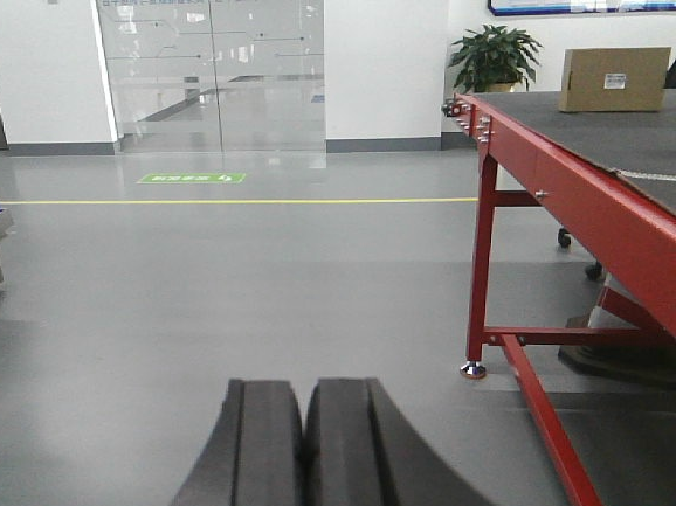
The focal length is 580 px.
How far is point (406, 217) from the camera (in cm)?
324.7
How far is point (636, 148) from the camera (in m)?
1.052
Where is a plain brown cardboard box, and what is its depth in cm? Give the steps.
Position in the image: (604, 78)
Endpoints: (562, 80), (664, 78)
Apparent size = sqrt((664 - 562)^2 + (80 - 78)^2) = 102 px
Physical size: about 25.0 cm
Depth = focal length * physical size / apparent size = 580 * 25.0 / 102 = 142.2 cm
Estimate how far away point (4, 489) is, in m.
1.398
